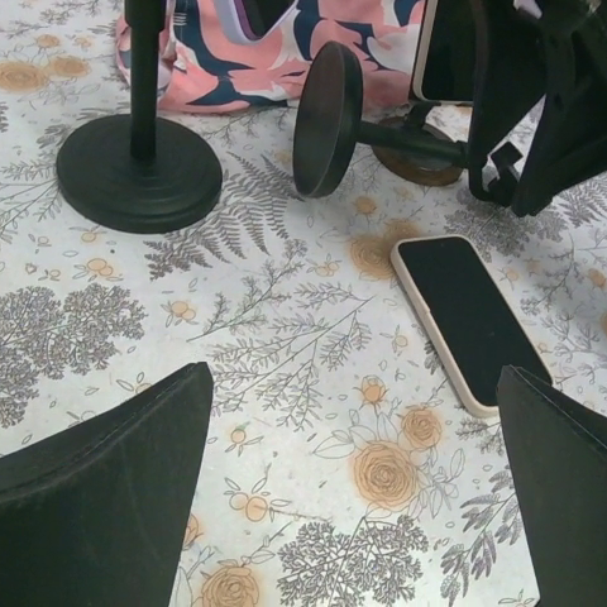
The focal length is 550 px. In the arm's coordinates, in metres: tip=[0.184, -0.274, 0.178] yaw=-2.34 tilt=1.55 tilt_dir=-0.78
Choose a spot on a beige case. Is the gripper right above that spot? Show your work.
Beige case: pixel (483, 411)
Going straight down, the gripper lands at: (262, 545)
Gap right in the picture ≈ 0.133 m
Gap up in the picture ≈ 0.093 m
Picture right, in the arm's axes = (cos(yaw), sin(yaw)) = (cos(-2.34), sin(-2.34)) = (-0.696, -0.718)
Picture up, in the arm's axes = (-sin(yaw), cos(yaw)) = (0.718, -0.696)
Move = gap right × picture right + gap up × picture up = 0.133 × (-0.696, -0.718) + 0.093 × (0.718, -0.696) = (-0.026, -0.160) m
New position = tip + move = (0.184, -0.274) + (-0.026, -0.160) = (0.158, -0.434) m
Length of the move = √((-0.026)² + (-0.160)²) = 0.162 m
Lined up (within 0.02 m)? 0.162 ≥ 0.02, so no
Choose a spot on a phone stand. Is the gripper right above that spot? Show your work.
Phone stand: pixel (137, 165)
Going straight down, the gripper lands at: (262, 545)
Gap right in the picture ≈ -0.119 m
Gap up in the picture ≈ 0.235 m
Picture right, in the arm's axes = (cos(yaw), sin(yaw)) = (cos(-2.34), sin(-2.34)) = (-0.696, -0.718)
Picture up, in the arm's axes = (-sin(yaw), cos(yaw)) = (0.718, -0.696)
Move = gap right × picture right + gap up × picture up = -0.119 × (-0.696, -0.718) + 0.235 × (0.718, -0.696) = (0.252, -0.078) m
New position = tip + move = (0.184, -0.274) + (0.252, -0.078) = (0.436, -0.352) m
Length of the move = √(0.252² + (-0.078)²) = 0.264 m
Lined up (within 0.02 m)? 0.264 ≥ 0.02, so no
